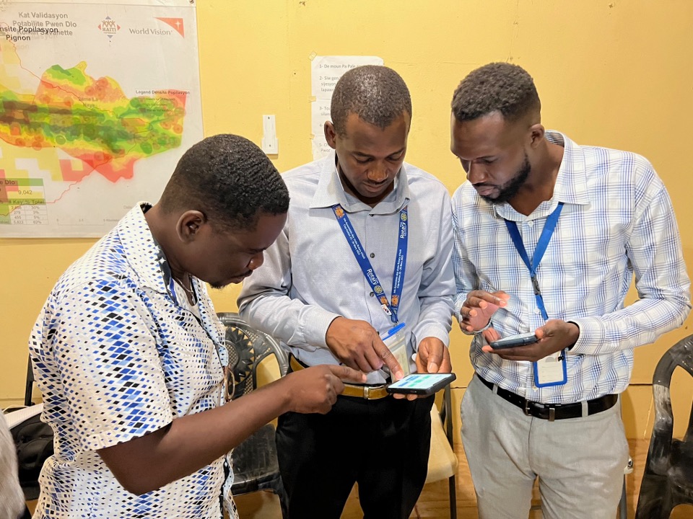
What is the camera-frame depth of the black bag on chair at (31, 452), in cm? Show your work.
Edges: (16, 407), (37, 498)
Actual size across the line of sight ≈ 38.7 cm
Size in pixels = √((37 - 16)² + (498 - 407)²) = 93 px
Focal length ≈ 480 px
Distance from the camera = focal length · actual size / size in pixels = 480 · 38.7 / 93 = 199.7 cm
